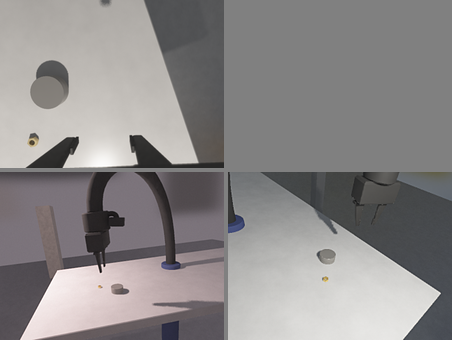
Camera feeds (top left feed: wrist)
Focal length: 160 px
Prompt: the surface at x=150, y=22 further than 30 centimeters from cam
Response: No.

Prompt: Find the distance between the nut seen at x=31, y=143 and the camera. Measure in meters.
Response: Approx. 0.254 meters.

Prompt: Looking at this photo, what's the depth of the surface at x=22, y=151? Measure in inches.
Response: Approx. 10.2 inches.

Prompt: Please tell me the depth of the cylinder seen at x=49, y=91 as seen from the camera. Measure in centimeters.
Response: Approx. 22.7 centimeters.

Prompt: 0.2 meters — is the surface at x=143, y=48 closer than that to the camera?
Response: No.

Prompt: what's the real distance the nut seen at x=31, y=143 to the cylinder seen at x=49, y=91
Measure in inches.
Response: Approx. 3.6 inches.

